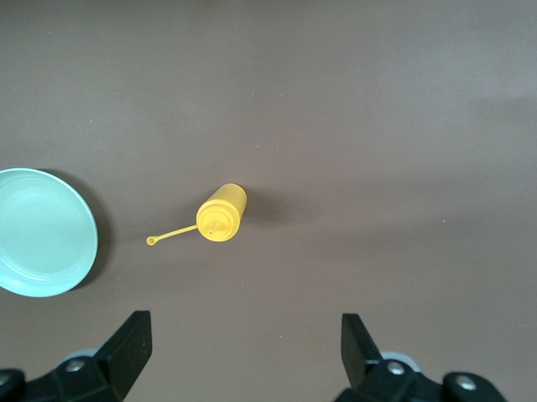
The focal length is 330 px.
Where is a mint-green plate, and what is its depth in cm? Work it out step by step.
Pixel: (47, 222)
Endpoints: (48, 174), (48, 296)
Span in pixels = 296 - 174 = 122 px
True span ≈ 19.0 cm
Distance from the camera = focal length · true span / span in pixels = 330 · 19.0 / 122 = 51.4 cm
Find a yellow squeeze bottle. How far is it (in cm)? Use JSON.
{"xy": [219, 217], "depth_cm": 34.1}
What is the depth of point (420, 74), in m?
0.45
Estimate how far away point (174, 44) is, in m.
0.45
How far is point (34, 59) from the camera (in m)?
0.45
